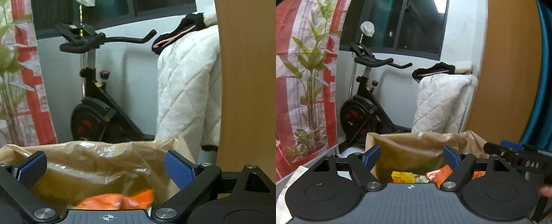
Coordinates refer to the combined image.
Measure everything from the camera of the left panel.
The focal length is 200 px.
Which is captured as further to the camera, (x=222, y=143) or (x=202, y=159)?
(x=202, y=159)

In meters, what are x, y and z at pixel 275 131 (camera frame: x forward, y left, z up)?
(0.343, -0.278, -0.040)

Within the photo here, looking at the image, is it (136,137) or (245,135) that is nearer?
(245,135)

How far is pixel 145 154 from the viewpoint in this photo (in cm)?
28.4

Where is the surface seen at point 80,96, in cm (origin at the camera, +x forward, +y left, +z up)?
(153.7, 44.2, 11.6)

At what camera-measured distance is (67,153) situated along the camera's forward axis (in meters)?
0.298

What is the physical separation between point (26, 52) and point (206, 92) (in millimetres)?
833

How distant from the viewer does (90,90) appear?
1160mm

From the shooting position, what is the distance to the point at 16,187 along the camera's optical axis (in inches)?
2.52

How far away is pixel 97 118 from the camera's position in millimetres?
1140

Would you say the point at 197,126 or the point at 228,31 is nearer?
the point at 228,31

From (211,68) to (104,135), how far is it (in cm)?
80.0

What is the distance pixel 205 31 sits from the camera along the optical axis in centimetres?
56.4

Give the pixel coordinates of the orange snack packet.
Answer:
[118,200]

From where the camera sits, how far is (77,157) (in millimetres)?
297

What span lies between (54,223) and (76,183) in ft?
0.903

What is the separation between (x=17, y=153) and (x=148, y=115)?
3.473ft

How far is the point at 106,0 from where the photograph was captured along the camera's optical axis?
1.446 m
